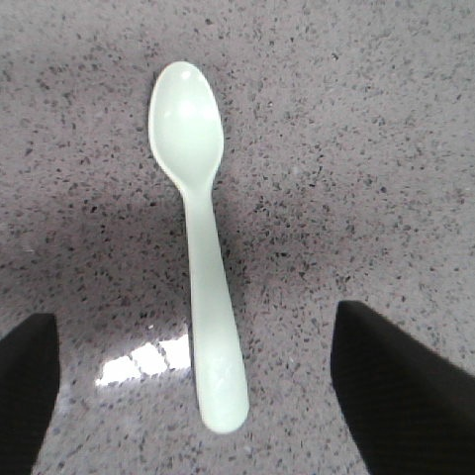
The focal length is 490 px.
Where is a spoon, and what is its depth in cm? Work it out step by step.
Location: (183, 121)
Opposite edges: (172, 63), (240, 425)
Span in the image = √((240 - 172)² + (425 - 63)²) = 368 px
Physical span ≈ 15.8 cm
Depth = focal length · physical span / span in the image = 490 · 15.8 / 368 = 21.0 cm
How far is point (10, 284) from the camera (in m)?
0.204
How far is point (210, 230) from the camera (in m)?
0.212
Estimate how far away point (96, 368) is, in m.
0.209
